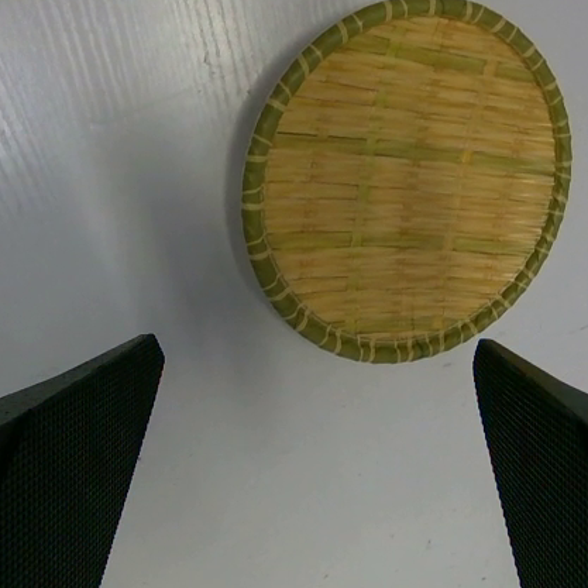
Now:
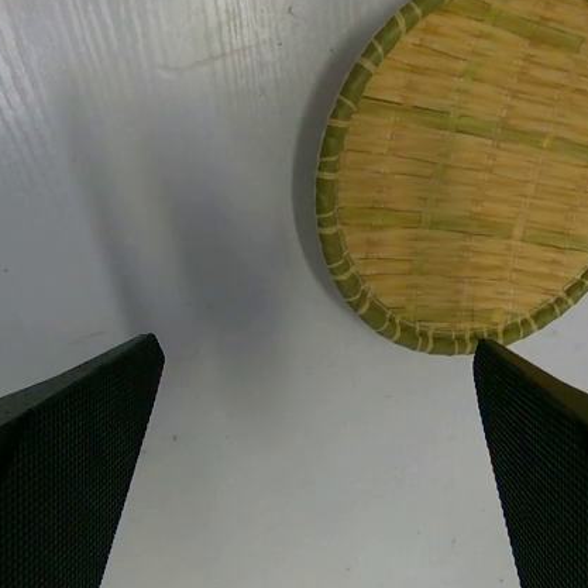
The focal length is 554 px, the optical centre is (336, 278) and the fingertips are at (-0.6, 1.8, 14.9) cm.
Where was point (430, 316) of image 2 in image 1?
[371, 327]
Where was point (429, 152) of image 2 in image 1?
[351, 176]
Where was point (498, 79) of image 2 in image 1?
[409, 104]
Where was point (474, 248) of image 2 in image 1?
[408, 261]
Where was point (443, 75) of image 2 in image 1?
[354, 106]
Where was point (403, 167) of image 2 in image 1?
[327, 191]
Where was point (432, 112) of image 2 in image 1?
[348, 139]
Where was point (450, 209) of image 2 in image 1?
[379, 226]
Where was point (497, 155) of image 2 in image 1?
[418, 173]
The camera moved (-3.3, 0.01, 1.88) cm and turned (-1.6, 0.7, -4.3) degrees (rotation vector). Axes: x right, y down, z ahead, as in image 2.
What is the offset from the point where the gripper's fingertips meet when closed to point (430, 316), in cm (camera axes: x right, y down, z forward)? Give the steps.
Same point in image 1: (371, 327)
Lens distortion: small
Without the rotation = (371, 327) rotated by (1.6, -0.7, 4.3) degrees = (361, 314)
Shift in x = 361 - 430 = -69 px
Pixels from centre = 361 - 336 = 25 px
Depth = (focal length · move right - pixels from centre · move ahead) / shift = (554 · (-3.3) - 25 · 1.88) / (-69) = (-1828.2 - 47) / (-69) = -1875.2 / (-69) = 27.2 cm
Right of the camera = (x - centre x) · depth / focal length = (430 - 336) · 27.2 / 554 = 4.6 cm
Down from the camera = (y - centre y) · depth / focal length = (316 - 278) · 27.2 / 554 = 1.9 cm
Offset = (right, down, depth) - fingertips = (4.6, 1.9, 27.2) - (-0.6, 1.8, 14.9) = (5.2, 0.1, 12.3) cm
Would the fingertips close on that exact spot? no
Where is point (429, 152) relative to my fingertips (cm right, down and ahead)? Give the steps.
Same point in image 1: (351, 176)
Lens distortion: small
Without the rotation = (351, 176) rotated by (1.6, -0.7, 4.3) degrees = (353, 161)
Shift in x = 353 - 429 = -76 px
Pixels from centre = 353 - 336 = 17 px
Depth = (focal length · move right - pixels from centre · move ahead) / shift = (554 · (-3.3) - 17 · 1.88) / (-76) = (-1828.2 - 31.96) / (-76) = -1860.16 / (-76) = 24.5 cm
Right of the camera = (x - centre x) · depth / focal length = (429 - 336) · 24.5 / 554 = 4.1 cm
Down from the camera = (y - centre y) · depth / focal length = (152 - 278) · 24.5 / 554 = -5.6 cm
Offset = (right, down, depth) - fingertips = (4.1, -5.6, 24.5) - (-0.6, 1.8, 14.9) = (4.7, -7.4, 9.6) cm
Would the fingertips close on that exact spot? no
